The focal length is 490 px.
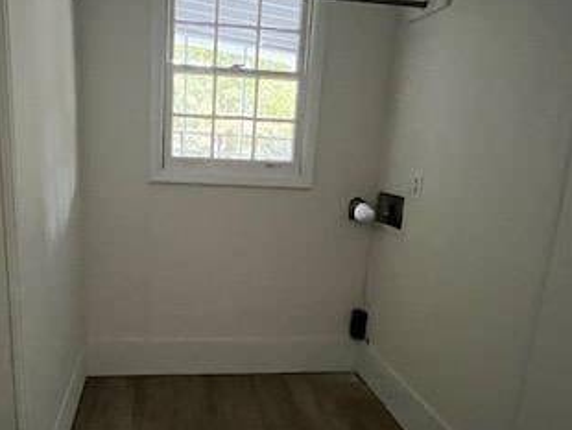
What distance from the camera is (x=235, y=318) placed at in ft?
9.15

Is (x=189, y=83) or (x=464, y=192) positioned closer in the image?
(x=464, y=192)

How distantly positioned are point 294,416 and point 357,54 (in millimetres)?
1906

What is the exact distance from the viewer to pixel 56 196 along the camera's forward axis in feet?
6.04

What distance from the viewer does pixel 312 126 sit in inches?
107

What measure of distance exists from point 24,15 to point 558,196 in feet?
5.60

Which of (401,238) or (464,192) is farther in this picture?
(401,238)

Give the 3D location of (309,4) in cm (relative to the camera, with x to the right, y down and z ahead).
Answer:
(9, -107, 268)

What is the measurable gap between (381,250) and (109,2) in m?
1.87

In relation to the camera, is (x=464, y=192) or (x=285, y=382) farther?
(x=285, y=382)

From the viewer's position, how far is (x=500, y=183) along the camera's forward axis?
1.92 m

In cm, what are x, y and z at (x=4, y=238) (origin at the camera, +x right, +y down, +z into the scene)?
(-79, 7, 129)

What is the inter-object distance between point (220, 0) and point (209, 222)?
1.13m

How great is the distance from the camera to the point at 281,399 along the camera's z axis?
2582mm

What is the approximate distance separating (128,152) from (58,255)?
0.80 metres

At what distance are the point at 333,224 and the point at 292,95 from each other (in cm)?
74

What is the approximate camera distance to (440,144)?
2300mm

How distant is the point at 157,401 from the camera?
2.43 meters

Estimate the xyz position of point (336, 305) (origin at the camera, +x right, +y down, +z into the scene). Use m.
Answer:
(0.28, 0.55, 2.92)

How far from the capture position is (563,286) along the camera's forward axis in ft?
5.27

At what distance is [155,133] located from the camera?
99.4 inches
